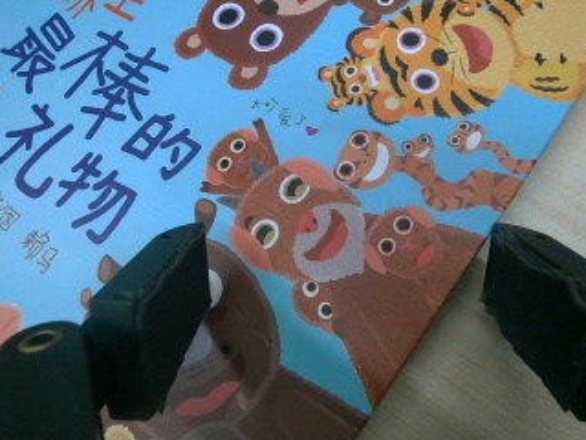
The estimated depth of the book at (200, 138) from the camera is nine centimetres.
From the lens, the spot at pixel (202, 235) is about six centimetres away.
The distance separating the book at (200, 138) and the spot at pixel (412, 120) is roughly five centimetres.
